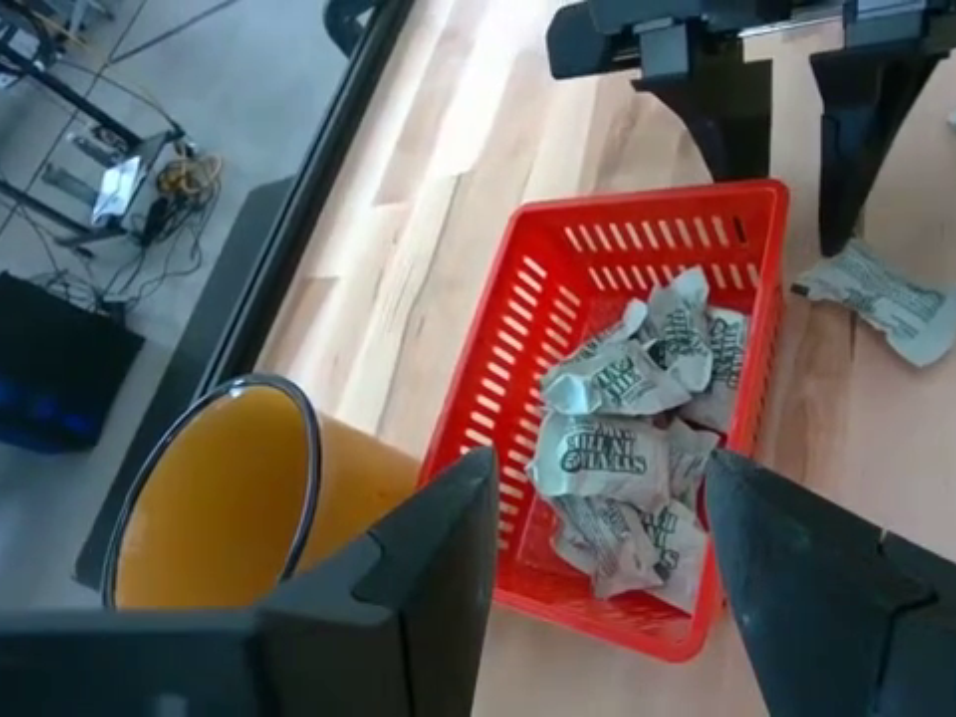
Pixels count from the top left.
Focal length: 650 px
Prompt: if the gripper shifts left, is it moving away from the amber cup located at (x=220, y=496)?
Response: No.

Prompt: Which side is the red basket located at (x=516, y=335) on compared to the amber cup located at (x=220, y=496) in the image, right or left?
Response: Right.

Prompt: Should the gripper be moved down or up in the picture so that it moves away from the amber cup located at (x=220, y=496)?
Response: Up.

